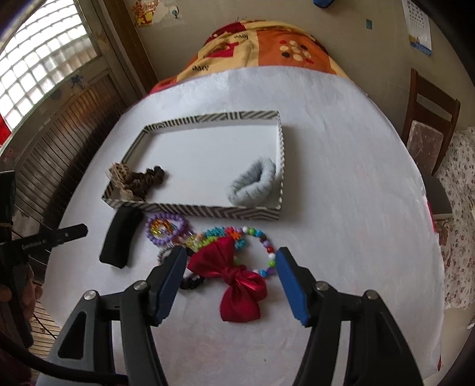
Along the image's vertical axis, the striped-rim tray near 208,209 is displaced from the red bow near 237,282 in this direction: up.
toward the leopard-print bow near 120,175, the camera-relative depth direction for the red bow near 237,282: farther
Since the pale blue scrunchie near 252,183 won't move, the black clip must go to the right in the image to meet it.
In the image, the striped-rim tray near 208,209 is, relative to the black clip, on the right.
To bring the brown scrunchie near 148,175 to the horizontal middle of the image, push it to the right.
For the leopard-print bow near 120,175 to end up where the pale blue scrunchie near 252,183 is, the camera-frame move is 24.2 cm to the right, 2.6 cm down and 6.0 cm back.
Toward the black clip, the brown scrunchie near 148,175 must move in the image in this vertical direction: down.
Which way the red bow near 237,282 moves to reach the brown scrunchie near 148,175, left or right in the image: left.
